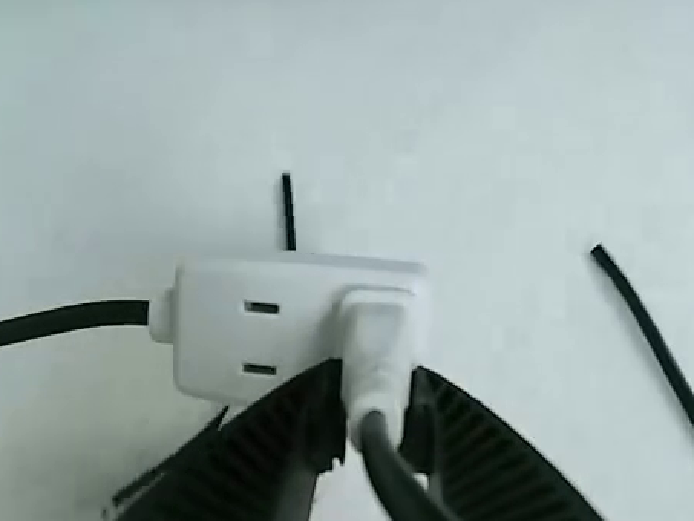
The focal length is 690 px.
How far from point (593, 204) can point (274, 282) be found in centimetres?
14.0

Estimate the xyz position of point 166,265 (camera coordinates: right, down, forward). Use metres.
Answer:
(-0.062, 0.002, 0.246)

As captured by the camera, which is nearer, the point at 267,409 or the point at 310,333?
the point at 267,409

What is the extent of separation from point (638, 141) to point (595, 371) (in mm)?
90

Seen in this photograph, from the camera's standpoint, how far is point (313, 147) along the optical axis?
0.261 m

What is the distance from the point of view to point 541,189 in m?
0.244

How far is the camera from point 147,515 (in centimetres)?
9.2

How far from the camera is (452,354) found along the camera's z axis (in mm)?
222

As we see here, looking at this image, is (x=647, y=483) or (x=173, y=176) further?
(x=173, y=176)

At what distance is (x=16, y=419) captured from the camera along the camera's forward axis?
22.8 centimetres

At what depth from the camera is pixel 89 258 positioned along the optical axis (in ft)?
0.820

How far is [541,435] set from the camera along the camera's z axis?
20.8 cm

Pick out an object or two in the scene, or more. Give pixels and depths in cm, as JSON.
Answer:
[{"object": "outlet socket", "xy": [248, 325], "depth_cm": 14.9}]

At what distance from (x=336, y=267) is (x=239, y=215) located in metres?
0.115

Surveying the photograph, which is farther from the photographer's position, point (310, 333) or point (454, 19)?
point (454, 19)

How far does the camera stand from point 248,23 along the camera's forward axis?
11.33 inches

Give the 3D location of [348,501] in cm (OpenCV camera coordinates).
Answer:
(0.0, 7.3, 20.6)

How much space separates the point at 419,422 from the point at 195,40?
0.703 feet
